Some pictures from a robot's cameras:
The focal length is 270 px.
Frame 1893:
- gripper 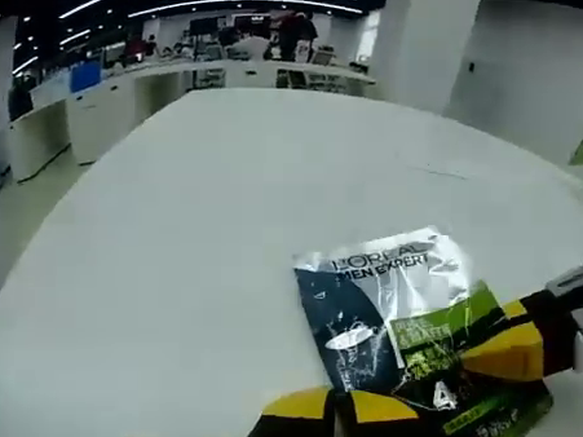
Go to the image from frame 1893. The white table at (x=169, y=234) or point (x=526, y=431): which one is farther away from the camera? white table at (x=169, y=234)
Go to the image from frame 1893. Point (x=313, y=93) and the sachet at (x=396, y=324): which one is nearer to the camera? sachet at (x=396, y=324)
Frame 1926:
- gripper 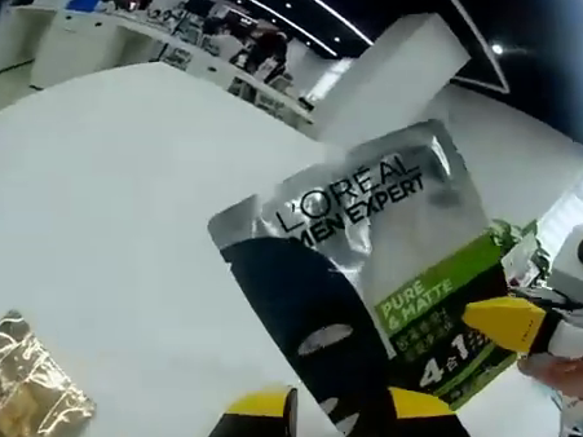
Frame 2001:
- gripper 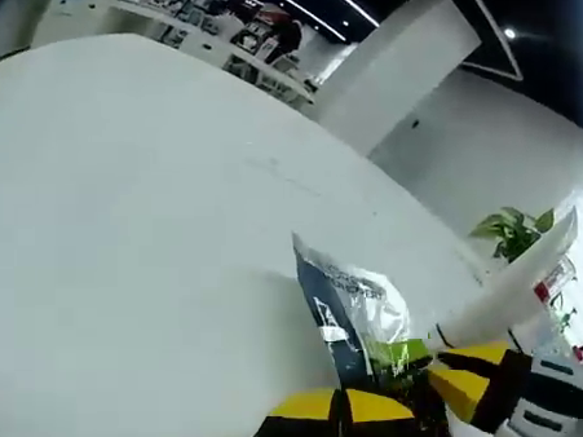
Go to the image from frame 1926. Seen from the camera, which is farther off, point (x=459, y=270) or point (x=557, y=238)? point (x=557, y=238)
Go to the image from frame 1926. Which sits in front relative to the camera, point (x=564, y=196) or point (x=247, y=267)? point (x=247, y=267)
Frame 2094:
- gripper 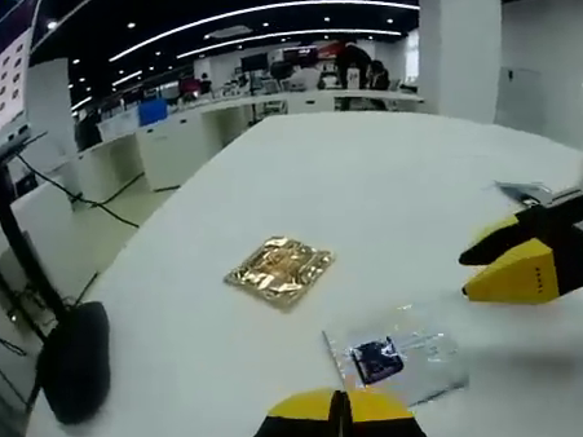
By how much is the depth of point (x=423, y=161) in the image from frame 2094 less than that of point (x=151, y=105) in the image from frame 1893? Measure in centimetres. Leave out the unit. 193.3
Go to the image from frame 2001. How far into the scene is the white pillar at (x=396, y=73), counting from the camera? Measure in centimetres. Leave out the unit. 227.3
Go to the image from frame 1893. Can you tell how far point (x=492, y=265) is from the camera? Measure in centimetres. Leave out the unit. 19.4
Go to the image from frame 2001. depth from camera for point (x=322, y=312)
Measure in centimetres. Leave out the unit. 14.0
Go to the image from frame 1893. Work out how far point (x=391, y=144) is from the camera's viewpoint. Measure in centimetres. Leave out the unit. 42.9
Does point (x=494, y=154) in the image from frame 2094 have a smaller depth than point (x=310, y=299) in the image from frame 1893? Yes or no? no
